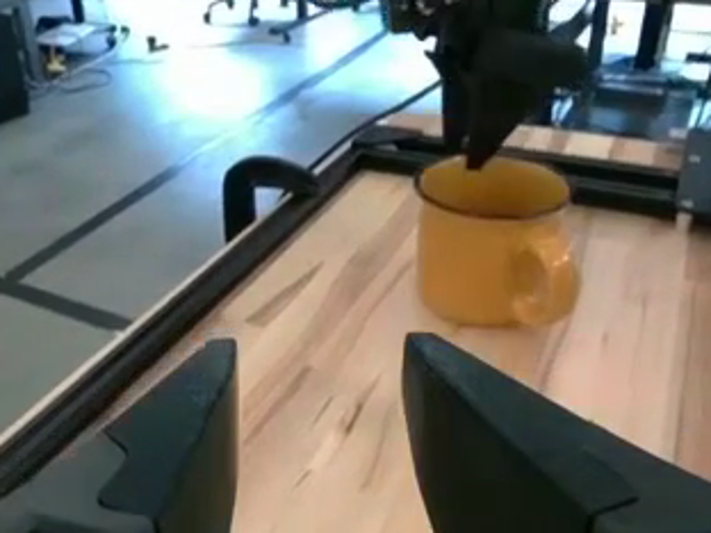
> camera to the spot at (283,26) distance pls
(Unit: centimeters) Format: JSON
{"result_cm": 463.3}
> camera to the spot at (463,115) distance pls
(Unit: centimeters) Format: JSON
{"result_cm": 57.2}
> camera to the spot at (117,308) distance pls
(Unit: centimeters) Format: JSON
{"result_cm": 198.1}
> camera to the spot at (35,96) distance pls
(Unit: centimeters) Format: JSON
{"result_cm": 357.6}
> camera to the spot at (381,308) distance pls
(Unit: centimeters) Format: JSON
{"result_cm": 58.3}
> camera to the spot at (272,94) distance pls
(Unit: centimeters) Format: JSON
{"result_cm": 354.5}
